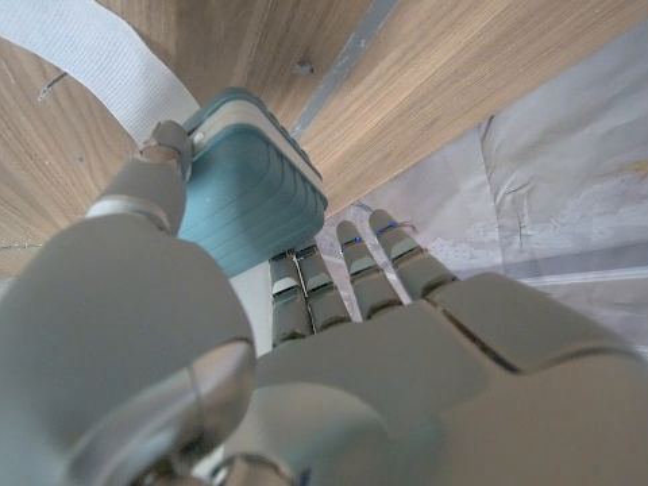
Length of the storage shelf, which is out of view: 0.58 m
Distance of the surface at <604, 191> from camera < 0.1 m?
nope
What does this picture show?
A grey robotic hand is next to a ridged teal object with a pale band, above a wood-grain surface.
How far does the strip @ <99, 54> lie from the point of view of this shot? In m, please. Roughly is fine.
0.17
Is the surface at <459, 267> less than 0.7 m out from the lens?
yep
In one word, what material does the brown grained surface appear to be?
Wood
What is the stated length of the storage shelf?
The storage shelf is stated to be 0.58 m long.
